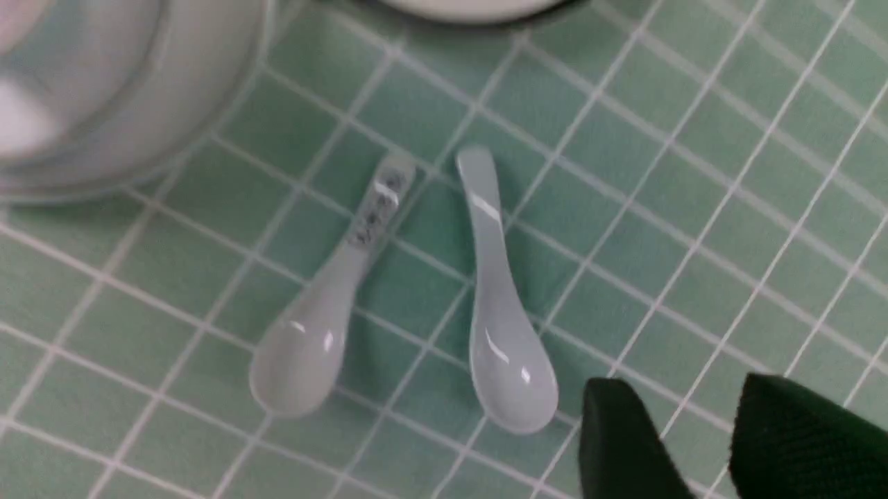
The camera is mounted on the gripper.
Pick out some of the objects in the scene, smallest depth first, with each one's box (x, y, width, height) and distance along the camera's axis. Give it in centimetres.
1. white bowl: [0, 0, 171, 168], 25.8 cm
2. white plate: [0, 0, 275, 203], 26.4 cm
3. white ceramic spoon: [250, 156, 165, 261], 28.3 cm
4. white ceramic spoon: [457, 147, 101, 287], 30.1 cm

